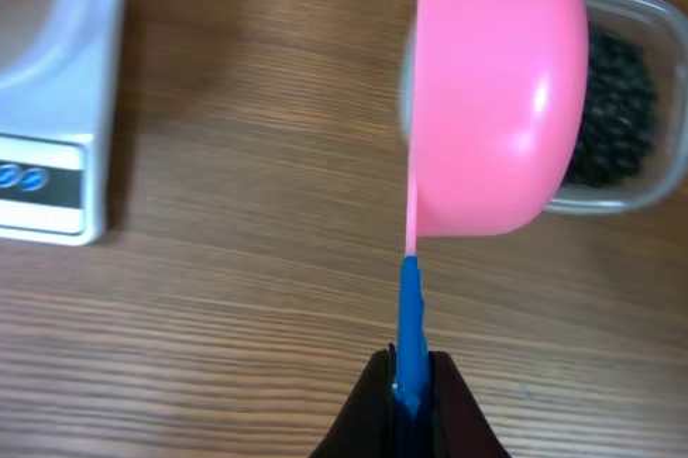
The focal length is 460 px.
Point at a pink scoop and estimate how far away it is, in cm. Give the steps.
Position in the image: (499, 35)
Edge pixels: (413, 100), (581, 108)
Size in the image = sqrt((581 - 413)**2 + (108 - 100)**2) = 168 px
Real size ~ 3.5 cm
Depth = focal length * real size / size in the image = 460 * 3.5 / 168 = 9.6 cm
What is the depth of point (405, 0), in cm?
29.7
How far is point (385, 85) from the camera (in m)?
0.300
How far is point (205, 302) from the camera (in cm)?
29.8
